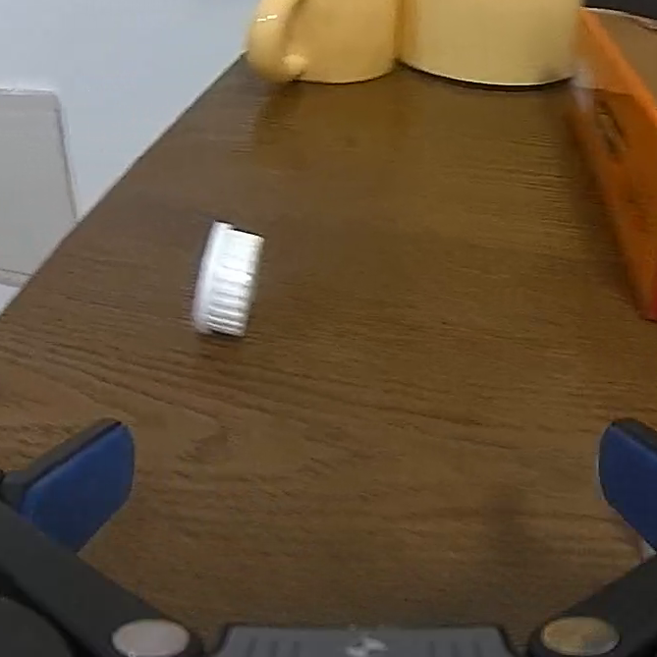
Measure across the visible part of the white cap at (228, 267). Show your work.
Actual size ≈ 3.7 cm
Edge pixels: (215, 332), (237, 230)
Size in pixels = √((237 - 215)² + (332 - 230)²) = 104 px
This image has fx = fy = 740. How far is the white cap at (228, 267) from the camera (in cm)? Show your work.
Depth = focal length × actual size / size in pixels = 740 × 3.7 / 104 = 26.3 cm
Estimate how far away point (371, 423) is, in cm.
24.0
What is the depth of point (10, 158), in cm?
93.8
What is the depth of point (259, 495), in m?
0.21
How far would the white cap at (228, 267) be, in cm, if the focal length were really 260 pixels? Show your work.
Depth = focal length × actual size / size in pixels = 260 × 3.7 / 104 = 9.2 cm
